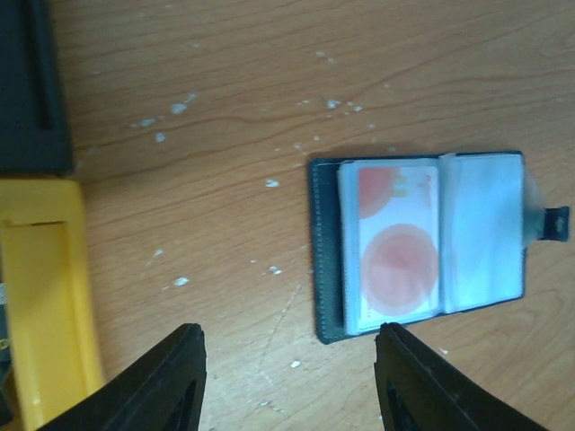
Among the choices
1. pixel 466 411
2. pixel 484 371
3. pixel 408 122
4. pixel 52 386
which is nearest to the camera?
pixel 466 411

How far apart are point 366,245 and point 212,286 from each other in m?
0.084

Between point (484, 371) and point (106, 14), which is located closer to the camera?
point (106, 14)

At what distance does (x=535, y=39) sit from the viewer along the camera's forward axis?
0.786 feet

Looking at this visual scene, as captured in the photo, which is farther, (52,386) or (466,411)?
(52,386)

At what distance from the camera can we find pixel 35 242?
119 millimetres

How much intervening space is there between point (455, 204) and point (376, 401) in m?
0.131

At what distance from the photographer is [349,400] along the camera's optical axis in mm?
210

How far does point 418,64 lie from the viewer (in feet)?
0.692

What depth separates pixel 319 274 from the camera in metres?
0.194

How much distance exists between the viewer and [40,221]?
4.67 inches

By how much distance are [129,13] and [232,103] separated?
0.060 m

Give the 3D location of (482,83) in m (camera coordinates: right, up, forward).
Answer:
(0.129, 0.087, 0.227)

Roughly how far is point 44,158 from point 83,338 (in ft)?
0.222

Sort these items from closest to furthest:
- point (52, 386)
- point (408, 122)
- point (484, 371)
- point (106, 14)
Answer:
point (52, 386)
point (106, 14)
point (408, 122)
point (484, 371)

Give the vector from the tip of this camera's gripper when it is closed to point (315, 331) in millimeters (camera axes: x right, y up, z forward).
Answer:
(16, -31, 105)

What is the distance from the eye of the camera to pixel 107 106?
0.160 m

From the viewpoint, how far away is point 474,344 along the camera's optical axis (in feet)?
0.783

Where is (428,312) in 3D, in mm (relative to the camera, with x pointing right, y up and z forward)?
(86, -58, 209)

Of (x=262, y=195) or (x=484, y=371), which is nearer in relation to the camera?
(x=262, y=195)

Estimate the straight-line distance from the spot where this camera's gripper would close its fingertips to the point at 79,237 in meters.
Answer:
0.092

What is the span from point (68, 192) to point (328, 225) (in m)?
0.121

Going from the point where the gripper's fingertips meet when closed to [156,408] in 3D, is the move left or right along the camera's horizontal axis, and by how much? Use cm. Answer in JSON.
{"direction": "left", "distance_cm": 2.6}

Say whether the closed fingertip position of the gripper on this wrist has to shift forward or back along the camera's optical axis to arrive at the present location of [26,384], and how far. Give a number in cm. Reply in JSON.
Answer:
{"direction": "forward", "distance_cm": 2.2}

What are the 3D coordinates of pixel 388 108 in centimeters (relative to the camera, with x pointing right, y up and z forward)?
(6.1, 6.4, 20.6)

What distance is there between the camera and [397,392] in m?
0.082

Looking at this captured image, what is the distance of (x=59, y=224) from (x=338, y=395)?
0.569ft
